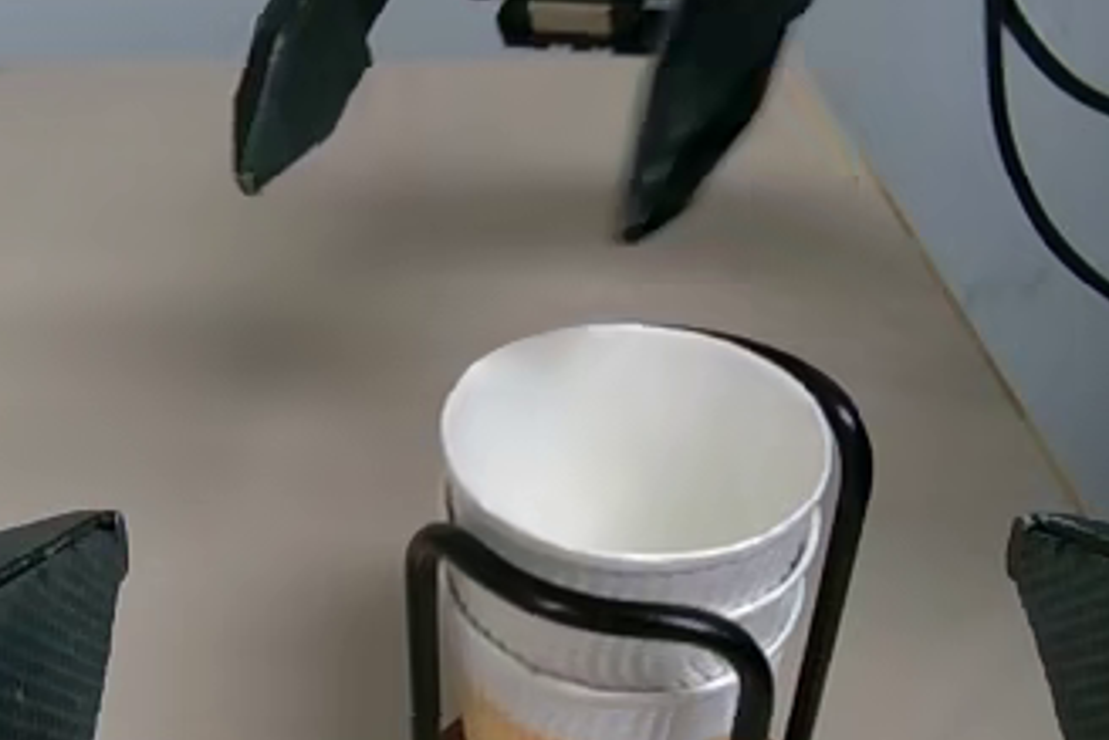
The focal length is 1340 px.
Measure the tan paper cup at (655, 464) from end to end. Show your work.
Physical size ≈ 7.2 cm
Endpoints: (446, 441), (825, 483)
Apparent size = √((825 - 446)² + (483 - 441)²) = 381 px
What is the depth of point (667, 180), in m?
0.232
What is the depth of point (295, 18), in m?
0.265
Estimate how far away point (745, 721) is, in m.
0.238
